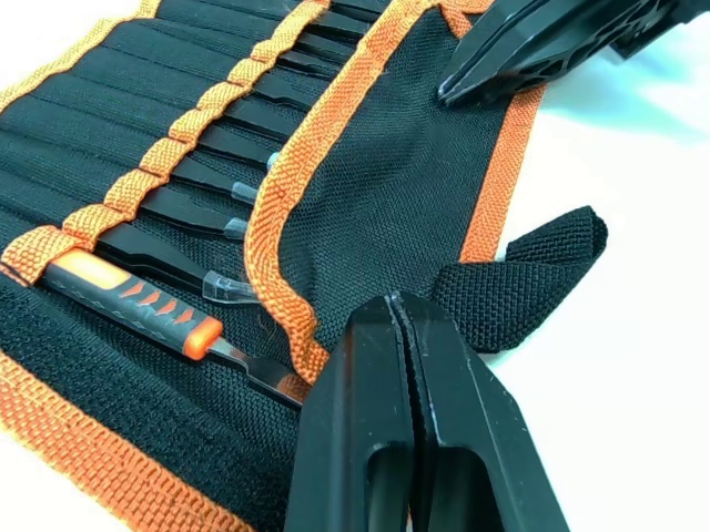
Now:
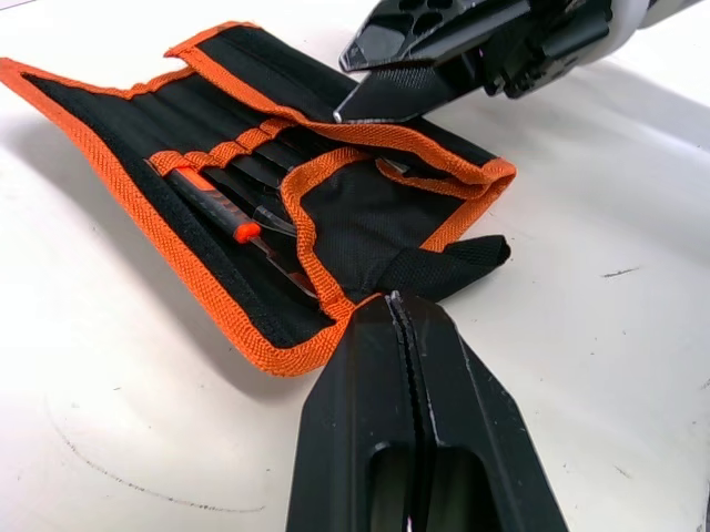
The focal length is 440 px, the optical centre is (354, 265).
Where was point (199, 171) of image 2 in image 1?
[94, 245]
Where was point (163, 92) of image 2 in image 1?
[12, 118]
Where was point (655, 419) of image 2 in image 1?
out of view
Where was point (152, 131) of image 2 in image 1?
[0, 193]
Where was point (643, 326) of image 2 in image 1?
out of view
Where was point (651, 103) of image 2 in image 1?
out of view
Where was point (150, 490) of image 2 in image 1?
out of view
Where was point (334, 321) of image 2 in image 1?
hidden
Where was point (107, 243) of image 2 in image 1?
out of view
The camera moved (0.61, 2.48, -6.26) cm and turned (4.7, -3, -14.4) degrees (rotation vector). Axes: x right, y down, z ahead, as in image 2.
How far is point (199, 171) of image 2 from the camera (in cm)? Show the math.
In image 1: (94, 245)
Lens distortion: small
Corrected for the turn = (94, 245) rotated by (-4.7, 3, 14.4) degrees = (134, 222)
Parallax in x = 134 - 199 = -65 px
Pixels from centre = 134 - 354 = -220 px
Depth = (focal length × move right - pixels from centre × move ahead) / parallax = (440 × 0.61 - (-220) × (-6.26)) / (-65) = (268.4 - 1377.2) / (-65) = -1108.8 / (-65) = 17.1 cm
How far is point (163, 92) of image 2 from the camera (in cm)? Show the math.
In image 1: (12, 118)
Lens distortion: small
Corrected for the turn = (12, 118) rotated by (-4.7, 3, 14.4) degrees = (96, 89)
Parallax in x = 96 - 163 = -67 px
Pixels from centre = 96 - 354 = -258 px
Depth = (focal length × move right - pixels from centre × move ahead) / parallax = (440 × 0.61 - (-258) × (-6.26)) / (-67) = (268.4 - 1615.08) / (-67) = -1346.68 / (-67) = 20.1 cm
